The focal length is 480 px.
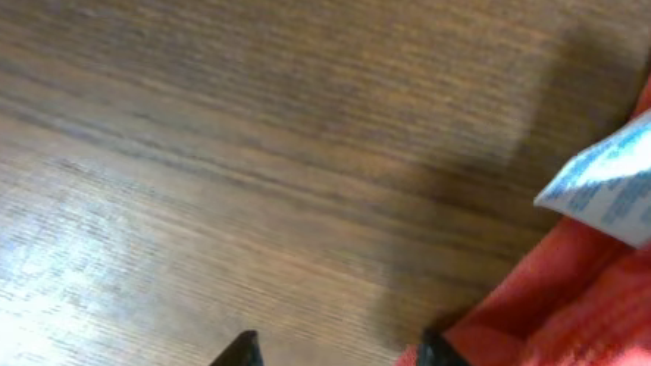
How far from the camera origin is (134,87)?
0.129m

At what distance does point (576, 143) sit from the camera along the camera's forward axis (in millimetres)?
115

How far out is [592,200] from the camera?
114 millimetres

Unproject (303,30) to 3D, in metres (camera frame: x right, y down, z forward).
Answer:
(-0.005, -0.038, 0.118)

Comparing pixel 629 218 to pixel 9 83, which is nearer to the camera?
pixel 629 218

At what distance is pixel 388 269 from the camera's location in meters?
0.132

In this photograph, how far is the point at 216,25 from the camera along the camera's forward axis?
0.397 ft

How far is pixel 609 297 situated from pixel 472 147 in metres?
0.050

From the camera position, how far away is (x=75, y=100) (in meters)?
0.133

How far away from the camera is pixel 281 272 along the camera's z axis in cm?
13.8

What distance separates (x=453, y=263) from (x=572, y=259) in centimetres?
3.0

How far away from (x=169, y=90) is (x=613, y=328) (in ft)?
0.417

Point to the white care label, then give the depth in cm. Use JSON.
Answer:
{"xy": [644, 174], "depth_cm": 10.8}

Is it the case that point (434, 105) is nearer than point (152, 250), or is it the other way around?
point (434, 105)

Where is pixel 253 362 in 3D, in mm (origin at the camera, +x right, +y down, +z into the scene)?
(-13, 32, 87)

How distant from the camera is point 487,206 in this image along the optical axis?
4.85 inches

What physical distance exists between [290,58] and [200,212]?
0.050 meters
